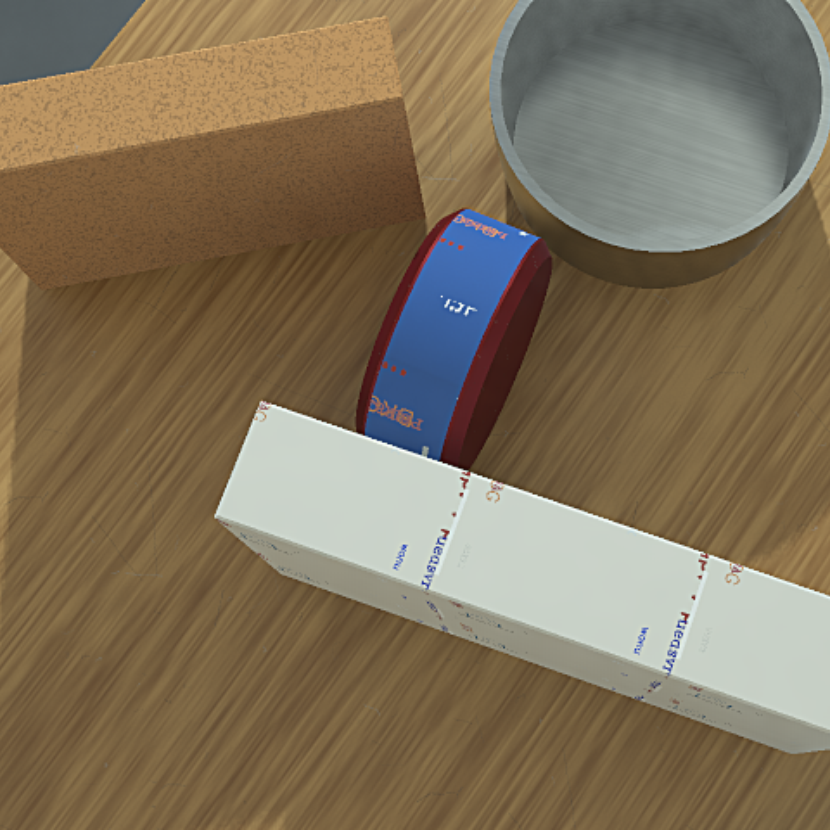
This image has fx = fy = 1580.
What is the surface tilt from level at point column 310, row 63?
0°.
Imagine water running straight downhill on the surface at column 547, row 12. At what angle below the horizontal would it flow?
87°.
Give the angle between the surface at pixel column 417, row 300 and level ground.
1°.
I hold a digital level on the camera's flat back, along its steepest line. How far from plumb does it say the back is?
76°.
